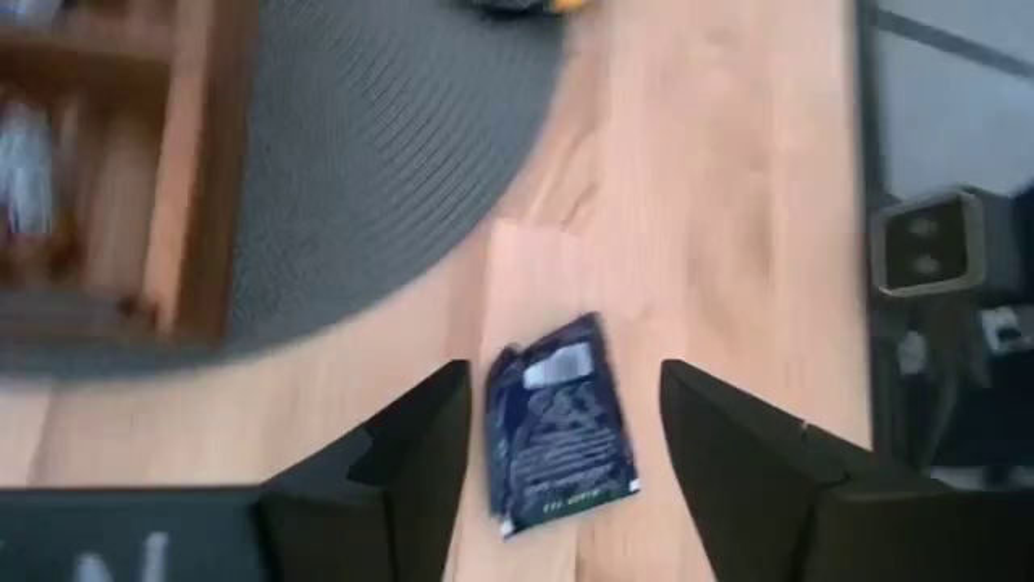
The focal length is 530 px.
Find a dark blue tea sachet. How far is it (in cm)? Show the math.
Pixel: (561, 463)
Edge pixels: (529, 347), (570, 515)
Span in pixels = sqrt((570 - 529)^2 + (515 - 347)^2) = 173 px
True span: about 6.5 cm
Distance from the camera = focal length * true span / span in pixels = 530 * 6.5 / 173 = 19.9 cm
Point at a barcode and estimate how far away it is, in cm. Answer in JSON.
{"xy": [566, 366], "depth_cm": 20.3}
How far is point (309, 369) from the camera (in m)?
0.189
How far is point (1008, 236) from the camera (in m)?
0.221
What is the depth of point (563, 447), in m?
0.199
